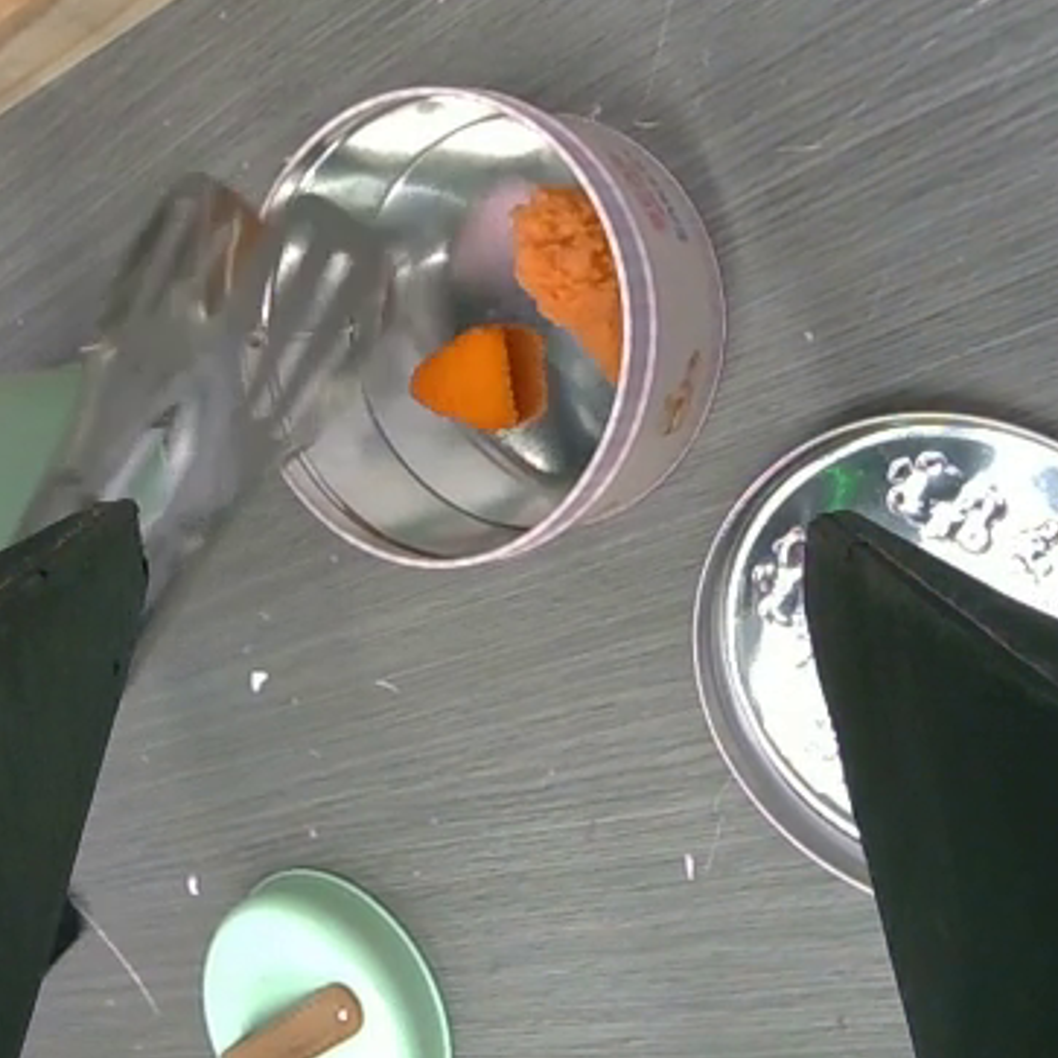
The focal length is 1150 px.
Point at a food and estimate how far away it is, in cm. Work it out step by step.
Pixel: (485, 380)
Opposite edges: (412, 377), (546, 377)
Span in pixels = 546 − 412 = 134 px
Physical span ≈ 4.3 cm
Distance from the camera = focal length × physical span / span in pixels = 1150 × 4.3 / 134 = 36.9 cm
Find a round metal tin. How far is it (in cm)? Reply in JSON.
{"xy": [1009, 505], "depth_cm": 30.1}
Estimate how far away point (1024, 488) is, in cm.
29.8
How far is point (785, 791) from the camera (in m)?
0.340
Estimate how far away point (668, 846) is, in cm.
36.6
